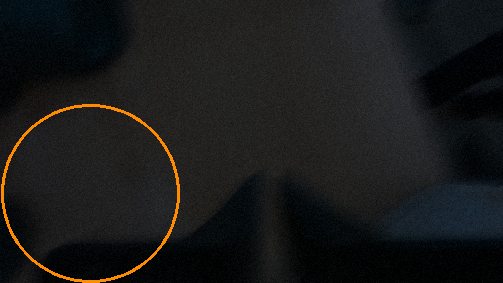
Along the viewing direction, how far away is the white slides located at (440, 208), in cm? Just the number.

16

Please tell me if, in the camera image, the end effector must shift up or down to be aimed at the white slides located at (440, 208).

down

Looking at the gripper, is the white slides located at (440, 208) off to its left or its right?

right

